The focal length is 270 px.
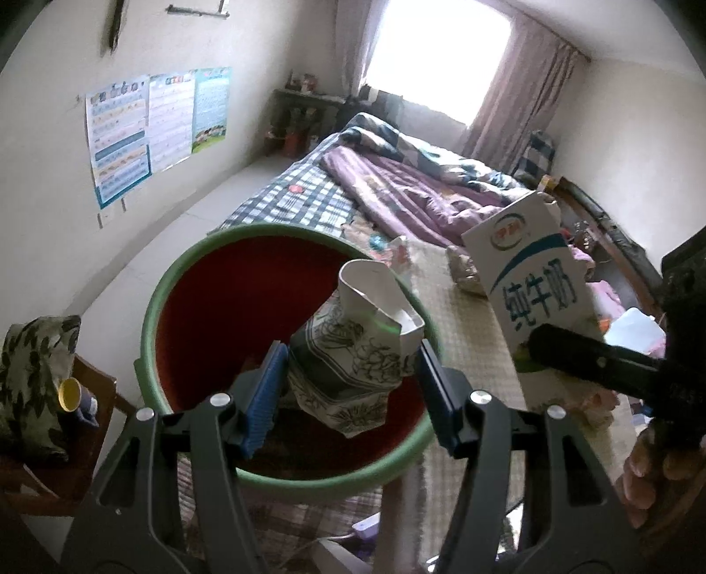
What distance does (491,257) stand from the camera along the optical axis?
12.3cm

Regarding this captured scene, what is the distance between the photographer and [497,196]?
58.03 inches

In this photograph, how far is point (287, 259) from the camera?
0.276m

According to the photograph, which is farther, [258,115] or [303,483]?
[258,115]

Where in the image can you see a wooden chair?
(105, 384)

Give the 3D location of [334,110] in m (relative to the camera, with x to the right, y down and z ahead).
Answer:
(-0.170, -1.664, 2.346)

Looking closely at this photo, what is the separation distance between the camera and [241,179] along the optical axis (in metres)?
2.028

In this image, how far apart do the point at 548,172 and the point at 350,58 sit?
233.3 centimetres

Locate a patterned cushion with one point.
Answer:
[31, 380]

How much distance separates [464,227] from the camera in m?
1.060

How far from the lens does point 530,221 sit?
4.30 inches

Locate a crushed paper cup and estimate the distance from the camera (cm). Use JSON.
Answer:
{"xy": [349, 358], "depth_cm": 10.0}

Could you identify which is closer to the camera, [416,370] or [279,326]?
[416,370]

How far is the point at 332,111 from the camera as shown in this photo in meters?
2.356

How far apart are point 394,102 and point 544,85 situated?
64.41 inches

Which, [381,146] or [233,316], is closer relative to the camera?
[233,316]

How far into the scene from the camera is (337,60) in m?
2.061

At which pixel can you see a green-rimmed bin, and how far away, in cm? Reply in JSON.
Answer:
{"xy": [152, 309], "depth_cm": 15.7}

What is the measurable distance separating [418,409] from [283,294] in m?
0.189

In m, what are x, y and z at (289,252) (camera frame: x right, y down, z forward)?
(-0.064, -0.025, 0.273)

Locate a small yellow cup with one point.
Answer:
(71, 393)

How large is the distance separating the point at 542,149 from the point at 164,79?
3203 millimetres
